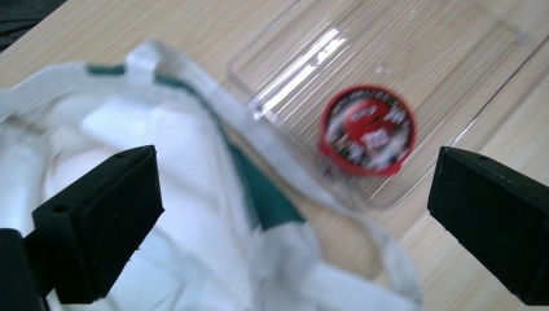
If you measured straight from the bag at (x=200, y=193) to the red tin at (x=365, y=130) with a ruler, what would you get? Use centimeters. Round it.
15 centimetres

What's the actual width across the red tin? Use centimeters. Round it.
7 centimetres

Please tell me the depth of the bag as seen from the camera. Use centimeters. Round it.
24 centimetres

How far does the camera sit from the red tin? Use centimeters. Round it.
22 centimetres

